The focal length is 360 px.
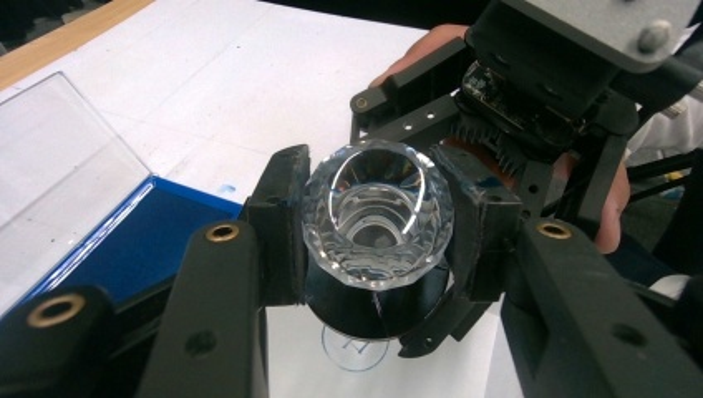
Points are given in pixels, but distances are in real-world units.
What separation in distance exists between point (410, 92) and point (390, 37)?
34.0 centimetres

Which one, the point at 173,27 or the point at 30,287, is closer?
the point at 30,287

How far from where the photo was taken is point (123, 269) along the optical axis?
0.712 ft

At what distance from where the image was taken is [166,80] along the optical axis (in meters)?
0.37

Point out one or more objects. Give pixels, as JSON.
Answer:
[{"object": "faceted crystal knob", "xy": [377, 214]}]

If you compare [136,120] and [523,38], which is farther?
[136,120]

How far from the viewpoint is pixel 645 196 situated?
3.612 ft

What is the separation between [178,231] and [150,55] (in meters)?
0.27

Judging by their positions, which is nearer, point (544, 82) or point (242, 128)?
point (544, 82)

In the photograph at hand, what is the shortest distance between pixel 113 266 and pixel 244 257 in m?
0.20

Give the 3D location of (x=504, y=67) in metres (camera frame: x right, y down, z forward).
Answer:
(0.055, -0.048, 0.129)

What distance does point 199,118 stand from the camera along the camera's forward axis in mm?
334

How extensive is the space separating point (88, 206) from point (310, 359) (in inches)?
7.90

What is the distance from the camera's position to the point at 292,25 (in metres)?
0.46

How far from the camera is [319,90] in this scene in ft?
1.22

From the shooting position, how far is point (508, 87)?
0.14m

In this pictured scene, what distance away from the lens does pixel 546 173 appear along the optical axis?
135mm

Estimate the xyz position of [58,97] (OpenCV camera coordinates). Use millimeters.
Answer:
(-175, -61, 213)
